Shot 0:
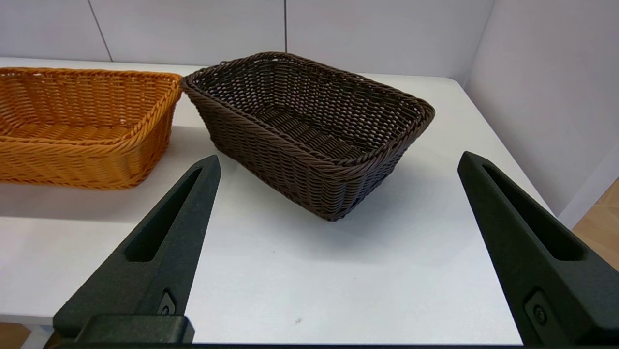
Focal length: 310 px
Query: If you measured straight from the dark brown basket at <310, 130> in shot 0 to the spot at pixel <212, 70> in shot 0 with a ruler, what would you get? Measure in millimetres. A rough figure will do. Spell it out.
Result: One hundred seventy millimetres.
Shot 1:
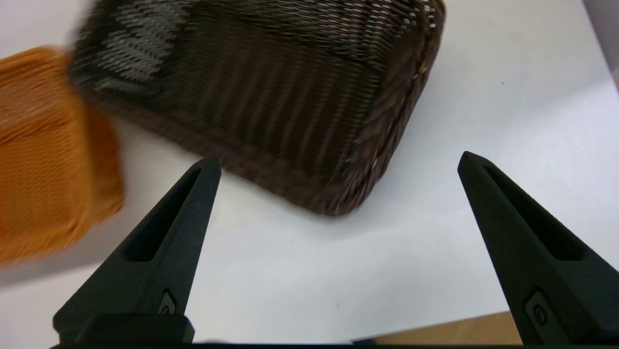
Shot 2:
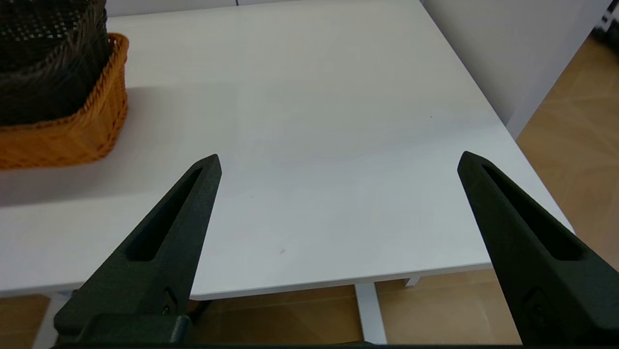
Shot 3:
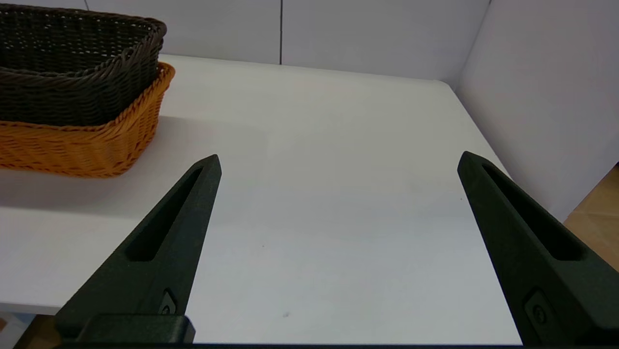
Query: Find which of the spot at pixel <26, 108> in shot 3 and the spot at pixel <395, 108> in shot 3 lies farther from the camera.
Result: The spot at pixel <395, 108> in shot 3.
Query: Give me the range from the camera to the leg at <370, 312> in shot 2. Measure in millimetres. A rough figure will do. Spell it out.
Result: Eight hundred sixty-eight millimetres.
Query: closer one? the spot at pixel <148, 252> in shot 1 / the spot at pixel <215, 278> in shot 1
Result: The spot at pixel <148, 252> in shot 1.
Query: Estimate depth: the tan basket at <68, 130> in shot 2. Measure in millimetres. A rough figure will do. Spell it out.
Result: Three hundred thirty-nine millimetres.
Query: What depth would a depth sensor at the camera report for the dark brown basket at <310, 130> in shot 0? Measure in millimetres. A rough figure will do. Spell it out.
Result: Five hundred two millimetres.
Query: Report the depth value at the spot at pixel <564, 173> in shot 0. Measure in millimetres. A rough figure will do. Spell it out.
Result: Four hundred fourteen millimetres.
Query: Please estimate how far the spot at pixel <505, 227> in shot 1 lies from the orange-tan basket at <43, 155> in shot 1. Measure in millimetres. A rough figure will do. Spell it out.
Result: Four hundred ninety-nine millimetres.
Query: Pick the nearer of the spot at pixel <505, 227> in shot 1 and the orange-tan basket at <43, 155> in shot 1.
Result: The spot at pixel <505, 227> in shot 1.
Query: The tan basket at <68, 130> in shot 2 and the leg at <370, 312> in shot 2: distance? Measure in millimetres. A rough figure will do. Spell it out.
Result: Eight hundred five millimetres.
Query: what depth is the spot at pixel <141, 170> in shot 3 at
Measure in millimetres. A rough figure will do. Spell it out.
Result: Four hundred four millimetres.
